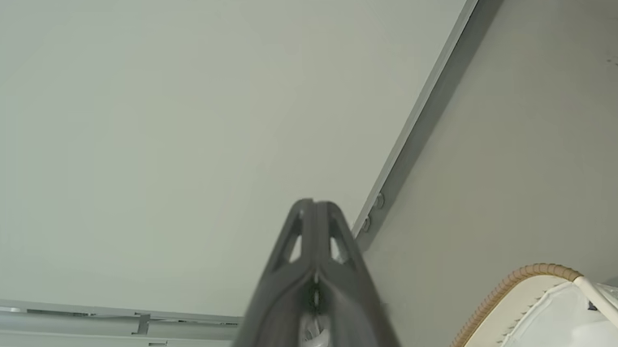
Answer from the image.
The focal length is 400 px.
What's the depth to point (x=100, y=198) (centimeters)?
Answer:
74.2 centimeters
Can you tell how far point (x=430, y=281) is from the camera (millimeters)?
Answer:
751 millimeters
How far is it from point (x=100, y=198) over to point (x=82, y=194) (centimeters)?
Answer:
3.1 centimeters
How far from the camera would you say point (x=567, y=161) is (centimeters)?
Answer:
54.4 centimeters
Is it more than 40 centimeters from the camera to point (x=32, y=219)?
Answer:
yep
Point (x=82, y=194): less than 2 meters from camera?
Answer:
yep
